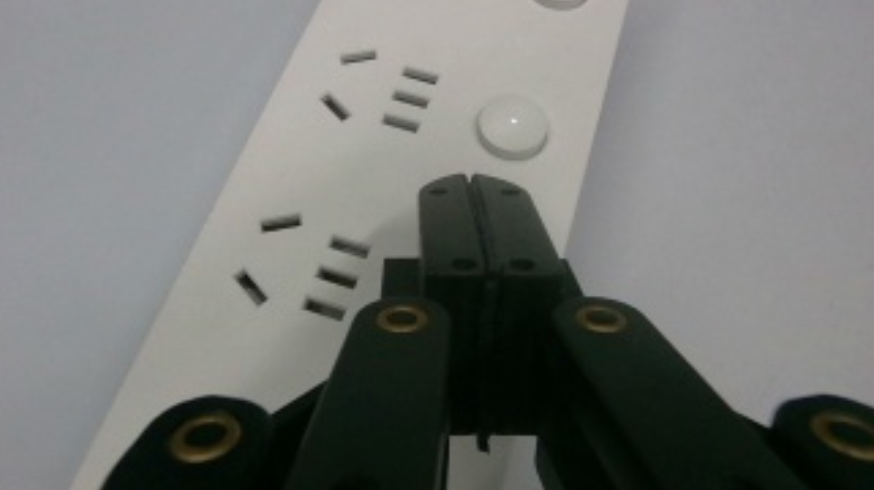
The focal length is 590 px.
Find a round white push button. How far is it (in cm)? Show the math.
Position in the image: (513, 126)
Edge pixels: (475, 127), (548, 127)
Size in the image = 548 - 475 = 73 px
Physical size: about 1.5 cm
Distance = focal length * physical size / size in the image = 590 * 1.5 / 73 = 12.1 cm
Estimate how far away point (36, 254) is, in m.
0.15
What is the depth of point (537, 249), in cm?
8.6
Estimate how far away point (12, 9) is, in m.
0.18
